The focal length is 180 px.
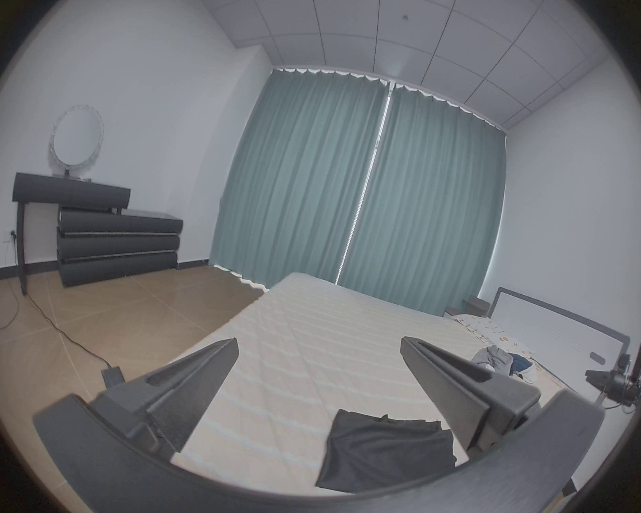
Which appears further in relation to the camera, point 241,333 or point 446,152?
point 446,152

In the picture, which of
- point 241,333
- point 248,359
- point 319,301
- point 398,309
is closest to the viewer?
point 248,359

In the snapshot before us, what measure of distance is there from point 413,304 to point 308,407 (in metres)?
1.79

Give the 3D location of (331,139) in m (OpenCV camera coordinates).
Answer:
(0.129, -1.288, 1.735)

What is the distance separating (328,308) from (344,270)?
911 mm

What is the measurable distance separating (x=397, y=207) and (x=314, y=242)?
93.6cm

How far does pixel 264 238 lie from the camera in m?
1.96

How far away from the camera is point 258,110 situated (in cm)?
181.5

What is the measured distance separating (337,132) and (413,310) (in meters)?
1.97

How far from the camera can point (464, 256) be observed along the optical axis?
1.64 metres

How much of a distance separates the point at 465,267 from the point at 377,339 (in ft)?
5.43

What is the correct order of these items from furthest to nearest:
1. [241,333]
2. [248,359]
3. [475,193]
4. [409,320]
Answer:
[475,193]
[409,320]
[241,333]
[248,359]

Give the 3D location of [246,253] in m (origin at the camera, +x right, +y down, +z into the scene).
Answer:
(-0.876, -0.036, 2.013)

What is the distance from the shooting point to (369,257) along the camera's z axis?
5.906 ft

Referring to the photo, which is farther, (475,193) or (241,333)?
(475,193)

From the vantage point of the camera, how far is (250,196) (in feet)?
6.36

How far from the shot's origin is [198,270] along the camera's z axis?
186.4 centimetres

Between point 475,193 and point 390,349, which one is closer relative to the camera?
point 390,349

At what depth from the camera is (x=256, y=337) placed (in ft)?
1.70

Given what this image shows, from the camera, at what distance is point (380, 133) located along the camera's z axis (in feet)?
5.36

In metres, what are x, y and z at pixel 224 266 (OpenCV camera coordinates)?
(-1.216, 0.123, 2.079)

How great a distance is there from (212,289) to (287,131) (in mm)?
1938

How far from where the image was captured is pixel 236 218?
6.527ft
